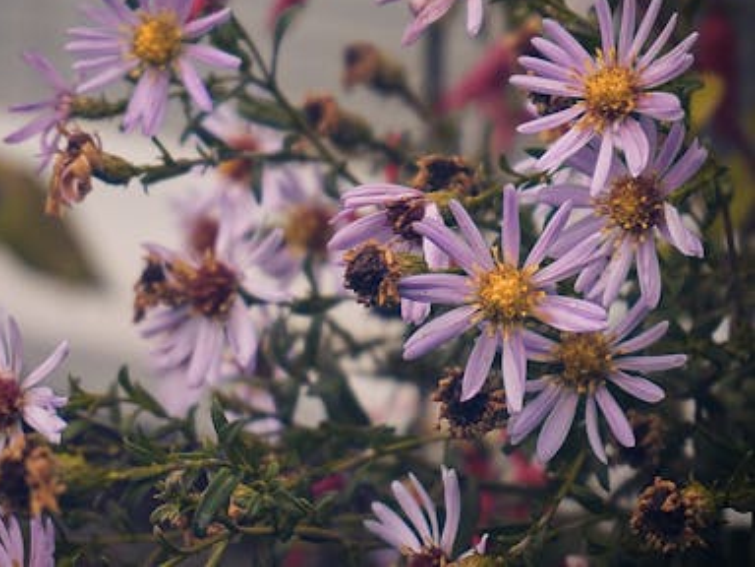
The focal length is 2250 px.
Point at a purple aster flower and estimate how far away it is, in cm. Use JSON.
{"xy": [498, 296], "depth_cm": 31.2}
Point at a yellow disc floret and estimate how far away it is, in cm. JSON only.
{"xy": [610, 95], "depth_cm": 31.2}
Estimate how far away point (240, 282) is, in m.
0.361
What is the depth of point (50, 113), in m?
0.357
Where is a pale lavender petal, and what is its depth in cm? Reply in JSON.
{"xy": [451, 508], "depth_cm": 32.4}
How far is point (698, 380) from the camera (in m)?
0.347
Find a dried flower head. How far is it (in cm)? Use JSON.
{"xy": [73, 172], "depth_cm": 33.5}
